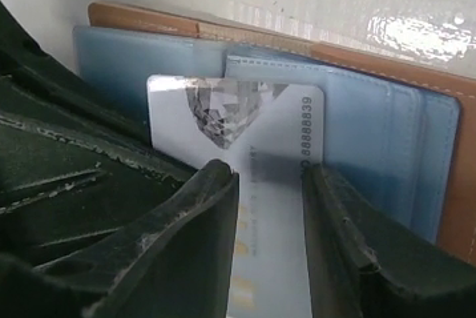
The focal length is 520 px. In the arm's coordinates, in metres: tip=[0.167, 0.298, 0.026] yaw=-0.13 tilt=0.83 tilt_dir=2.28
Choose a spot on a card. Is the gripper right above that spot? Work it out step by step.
Card: pixel (237, 108)
Spot straight below the gripper: (287, 167)
Error right in the image: about -0.016 m
Error up in the image: about 0.015 m
Image right, in the arm's axes = (cos(yaw), sin(yaw)) = (cos(-0.13), sin(-0.13)) = (0.992, -0.130)
Image up, in the arm's axes = (-sin(yaw), cos(yaw)) = (0.130, 0.992)
Move = error right * image right + error up * image up = -0.016 * (0.992, -0.130) + 0.015 * (0.130, 0.992) = (-0.014, 0.017) m
New position = tip + move = (0.167, 0.298) + (-0.014, 0.017) = (0.153, 0.315) m
Length of the move = sqrt((-0.014)^2 + 0.017^2) = 0.022 m
Lined up (within 0.02 m)? 0.022 >= 0.02, so no
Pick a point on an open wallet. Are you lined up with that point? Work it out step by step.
Open wallet: pixel (472, 143)
Spot straight below the gripper: (287, 167)
Error right in the image: about 0.051 m
Error up in the image: about 0.020 m
Image right, in the arm's axes = (cos(yaw), sin(yaw)) = (cos(-0.13), sin(-0.13)) = (0.992, -0.130)
Image up, in the arm's axes = (-sin(yaw), cos(yaw)) = (0.130, 0.992)
Move = error right * image right + error up * image up = 0.051 * (0.992, -0.130) + 0.020 * (0.130, 0.992) = (0.053, 0.013) m
New position = tip + move = (0.167, 0.298) + (0.053, 0.013) = (0.220, 0.311) m
Length of the move = sqrt(0.053^2 + 0.013^2) = 0.055 m
Lined up (within 0.02 m)? 0.055 >= 0.02, so no
